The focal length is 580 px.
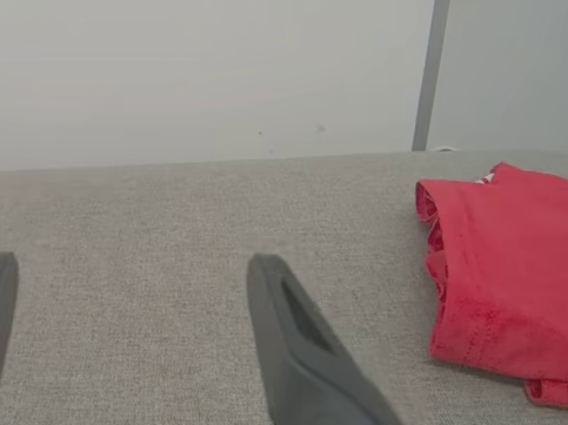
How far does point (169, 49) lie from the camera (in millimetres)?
579

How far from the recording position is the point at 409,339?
0.292 metres

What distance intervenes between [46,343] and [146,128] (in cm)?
38.5

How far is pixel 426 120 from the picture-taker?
715 millimetres

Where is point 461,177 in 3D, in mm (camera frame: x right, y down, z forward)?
(120, -25, 451)

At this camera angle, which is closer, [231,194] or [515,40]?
[231,194]

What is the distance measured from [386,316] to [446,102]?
1.597 ft

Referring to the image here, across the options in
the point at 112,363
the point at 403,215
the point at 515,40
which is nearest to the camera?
the point at 112,363

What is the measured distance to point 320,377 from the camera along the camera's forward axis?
0.082 meters

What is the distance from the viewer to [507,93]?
757mm

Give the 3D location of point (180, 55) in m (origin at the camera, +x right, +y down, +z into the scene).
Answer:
(-0.103, -0.162, 0.585)

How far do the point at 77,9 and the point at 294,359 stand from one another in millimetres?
544

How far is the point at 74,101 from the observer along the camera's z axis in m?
0.580

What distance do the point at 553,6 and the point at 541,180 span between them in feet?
1.289

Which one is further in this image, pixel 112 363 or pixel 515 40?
pixel 515 40

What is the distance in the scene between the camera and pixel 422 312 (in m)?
0.309

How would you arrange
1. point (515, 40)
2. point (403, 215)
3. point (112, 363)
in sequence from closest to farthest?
1. point (112, 363)
2. point (403, 215)
3. point (515, 40)

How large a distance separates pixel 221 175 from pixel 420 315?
6.86 inches

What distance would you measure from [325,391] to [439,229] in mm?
261

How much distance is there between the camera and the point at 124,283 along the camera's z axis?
0.303 metres

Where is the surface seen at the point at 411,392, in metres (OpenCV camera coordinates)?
(0.050, 0.074, 0.265)

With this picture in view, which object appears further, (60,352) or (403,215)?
(403,215)

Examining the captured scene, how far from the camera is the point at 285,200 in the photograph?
1.291 feet
